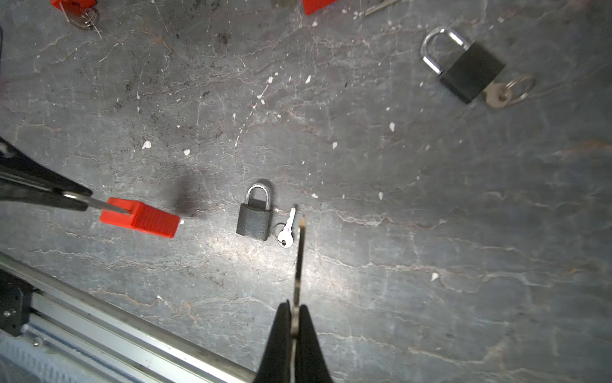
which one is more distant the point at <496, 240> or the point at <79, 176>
point at <79, 176>
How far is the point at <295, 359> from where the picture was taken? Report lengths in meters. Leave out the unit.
0.07
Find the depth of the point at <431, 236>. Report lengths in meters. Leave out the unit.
0.19
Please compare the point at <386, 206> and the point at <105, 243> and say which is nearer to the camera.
point at <386, 206>
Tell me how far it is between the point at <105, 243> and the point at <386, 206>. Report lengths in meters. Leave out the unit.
0.32
